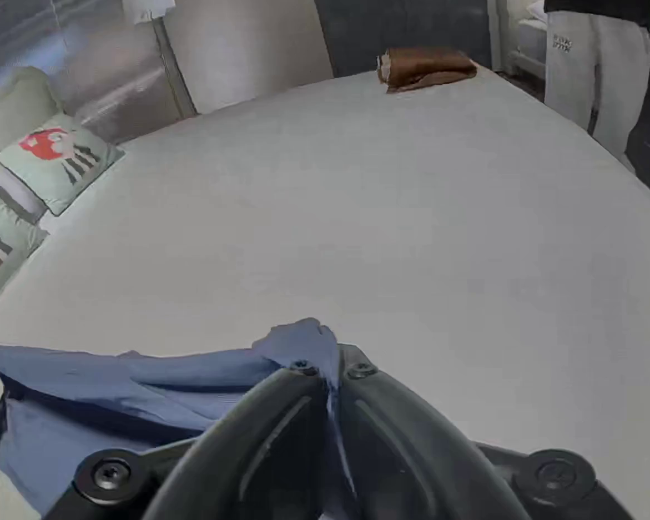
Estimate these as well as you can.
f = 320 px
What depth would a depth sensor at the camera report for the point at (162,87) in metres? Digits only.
2.14
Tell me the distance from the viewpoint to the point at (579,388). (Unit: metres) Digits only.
0.19
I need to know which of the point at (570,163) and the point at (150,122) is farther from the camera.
point at (150,122)
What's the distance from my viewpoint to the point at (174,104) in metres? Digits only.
2.29
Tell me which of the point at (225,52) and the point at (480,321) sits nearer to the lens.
point at (480,321)
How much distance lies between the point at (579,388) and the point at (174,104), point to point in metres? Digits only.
2.94
